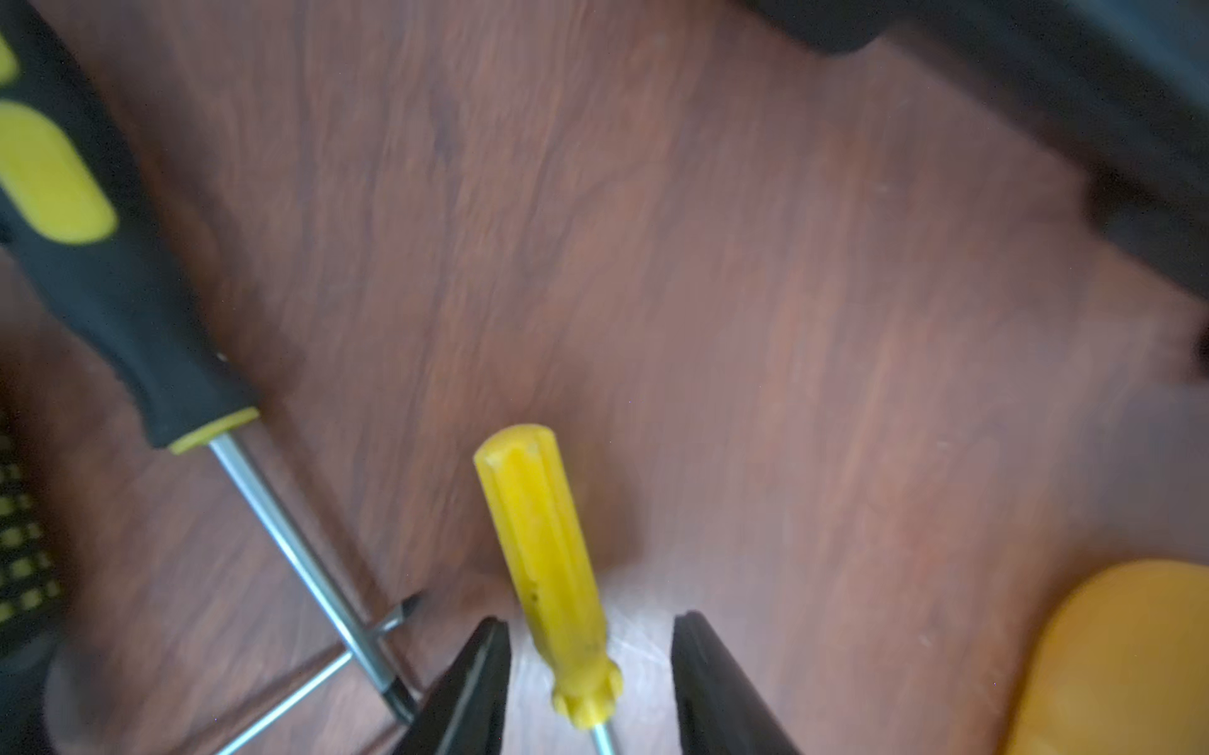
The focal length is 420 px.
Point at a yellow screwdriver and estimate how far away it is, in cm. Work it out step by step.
Position in the image: (550, 562)
Edges: (520, 603), (595, 581)
Size in pixels = sqrt((595 - 520)^2 + (603 - 581)^2) = 78 px
True size ≈ 1.7 cm
Distance from the camera = focal length * true size / size in pixels = 420 * 1.7 / 78 = 9.2 cm
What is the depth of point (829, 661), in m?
0.128
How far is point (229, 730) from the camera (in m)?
0.098
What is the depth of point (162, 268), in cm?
8.0
